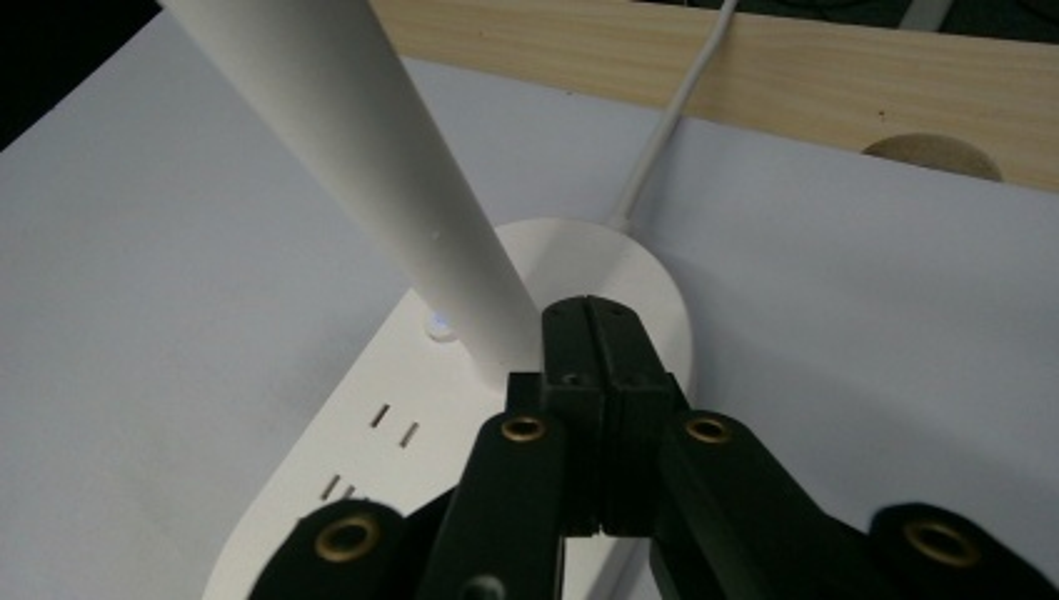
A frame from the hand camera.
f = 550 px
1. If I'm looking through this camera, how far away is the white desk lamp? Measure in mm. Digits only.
159
